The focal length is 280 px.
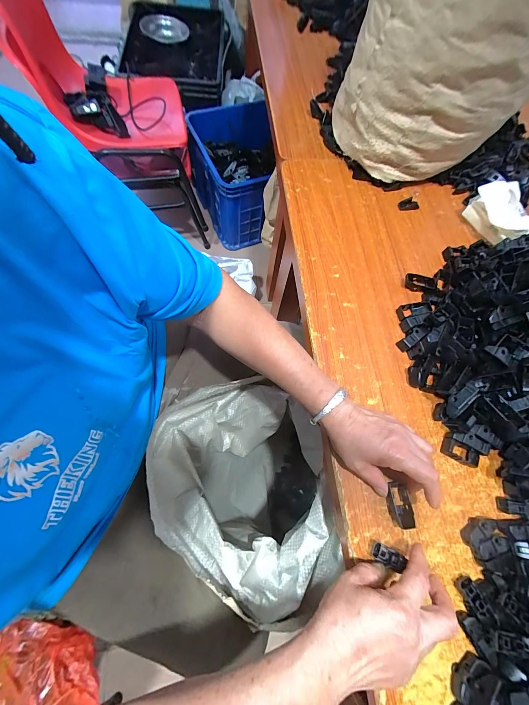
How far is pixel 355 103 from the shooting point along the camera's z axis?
18.63 inches

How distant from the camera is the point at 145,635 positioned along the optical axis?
1.162 ft

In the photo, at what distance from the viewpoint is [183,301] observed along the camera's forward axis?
0.963ft

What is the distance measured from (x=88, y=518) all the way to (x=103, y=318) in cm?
24.8

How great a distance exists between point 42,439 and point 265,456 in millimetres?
698

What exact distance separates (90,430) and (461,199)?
753mm

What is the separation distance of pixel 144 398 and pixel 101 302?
159mm

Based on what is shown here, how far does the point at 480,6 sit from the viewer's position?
0.339 m

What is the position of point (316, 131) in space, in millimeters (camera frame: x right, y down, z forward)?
(111, -473, 594)

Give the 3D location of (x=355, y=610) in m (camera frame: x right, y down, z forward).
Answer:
(0.080, 0.228, 0.245)

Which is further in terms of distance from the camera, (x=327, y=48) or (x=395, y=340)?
(x=327, y=48)

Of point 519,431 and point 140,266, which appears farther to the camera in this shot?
point 519,431

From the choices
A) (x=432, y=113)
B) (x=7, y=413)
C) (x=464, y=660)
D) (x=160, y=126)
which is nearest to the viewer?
(x=7, y=413)

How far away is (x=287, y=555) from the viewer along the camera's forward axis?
396 millimetres

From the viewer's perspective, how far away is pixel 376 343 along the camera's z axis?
42.8 centimetres

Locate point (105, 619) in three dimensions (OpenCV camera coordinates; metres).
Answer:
(-0.204, 0.343, 0.356)

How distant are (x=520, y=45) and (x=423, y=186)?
213mm

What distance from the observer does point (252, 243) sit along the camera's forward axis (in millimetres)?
1188

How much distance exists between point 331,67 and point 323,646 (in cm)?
108.9

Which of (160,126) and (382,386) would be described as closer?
(382,386)

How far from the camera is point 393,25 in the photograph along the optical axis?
395mm

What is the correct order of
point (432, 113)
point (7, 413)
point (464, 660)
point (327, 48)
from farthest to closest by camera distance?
1. point (327, 48)
2. point (432, 113)
3. point (464, 660)
4. point (7, 413)

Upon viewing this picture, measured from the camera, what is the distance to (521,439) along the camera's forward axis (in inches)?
13.74
